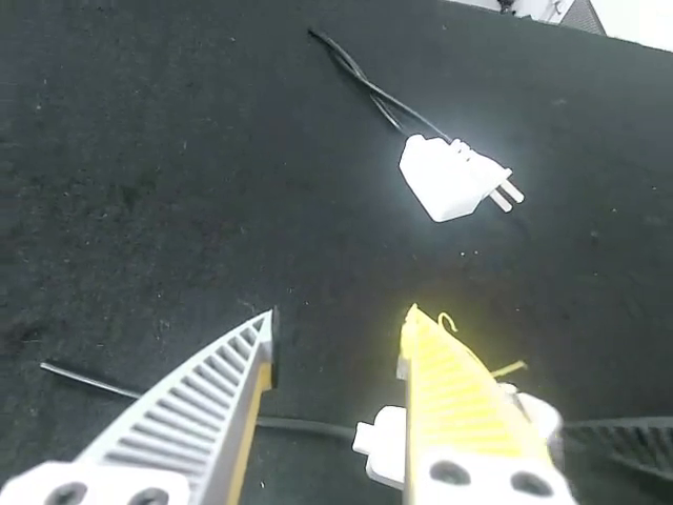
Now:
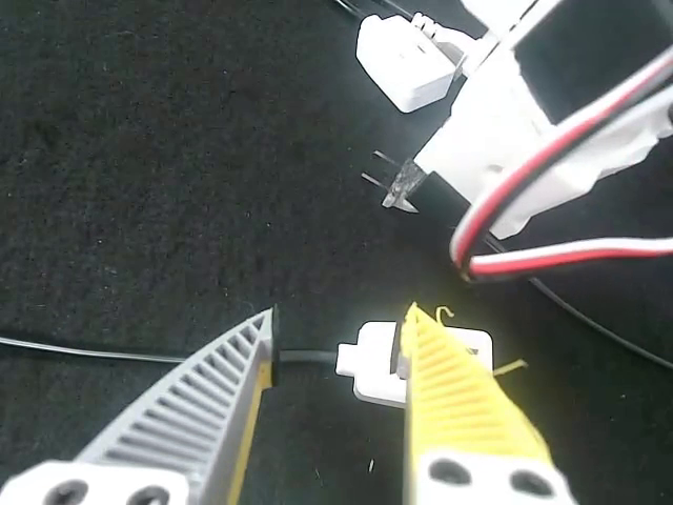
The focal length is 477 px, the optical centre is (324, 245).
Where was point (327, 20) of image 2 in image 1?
[377, 133]
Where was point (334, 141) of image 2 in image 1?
[373, 237]
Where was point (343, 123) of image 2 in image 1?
[382, 222]
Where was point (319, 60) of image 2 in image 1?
[367, 165]
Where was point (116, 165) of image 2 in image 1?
[182, 231]
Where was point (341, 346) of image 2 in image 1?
[359, 424]
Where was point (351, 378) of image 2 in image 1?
[365, 456]
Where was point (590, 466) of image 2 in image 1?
out of view
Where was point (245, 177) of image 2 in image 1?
[292, 257]
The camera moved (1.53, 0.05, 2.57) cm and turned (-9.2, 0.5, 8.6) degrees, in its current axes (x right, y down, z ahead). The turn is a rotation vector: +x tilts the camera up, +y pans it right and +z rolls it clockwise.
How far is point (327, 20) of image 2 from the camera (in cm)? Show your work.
Match in image 1: (377, 133)
Lens distortion: small
Without the rotation = (377, 133) rotated by (9.2, -0.5, -8.6) degrees = (351, 42)
Disparity in x = 351 − 327 = 24 px
Pixels from centre = 351 − 324 = 27 px
Depth = (focal length × move right − pixels from centre × move ahead) ÷ disparity = (477 × 1.53 − 27 × 2.57) ÷ 24 = (729.81 − 69.39) ÷ 24 = 660.42 ÷ 24 = 27.5 cm
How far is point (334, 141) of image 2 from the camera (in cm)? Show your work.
Match in image 1: (373, 237)
Lens distortion: small
Without the rotation = (373, 237) rotated by (9.2, -0.5, -8.6) degrees = (362, 153)
Disparity in x = 362 − 334 = 28 px
Pixels from centre = 362 − 324 = 38 px
Depth = (focal length × move right − pixels from centre × move ahead) ÷ disparity = (477 × 1.53 − 38 × 2.57) ÷ 28 = (729.81 − 97.66) ÷ 28 = 632.15 ÷ 28 = 22.6 cm
